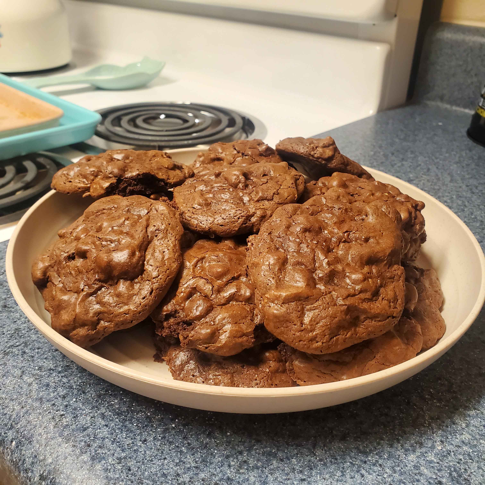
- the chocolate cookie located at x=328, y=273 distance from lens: 15.0 in
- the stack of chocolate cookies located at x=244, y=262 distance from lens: 16.4 in
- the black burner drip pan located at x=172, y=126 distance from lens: 30.5 in
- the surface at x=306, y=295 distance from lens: 14.6 in
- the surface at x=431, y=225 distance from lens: 19.6 in
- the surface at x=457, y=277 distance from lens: 17.9 in
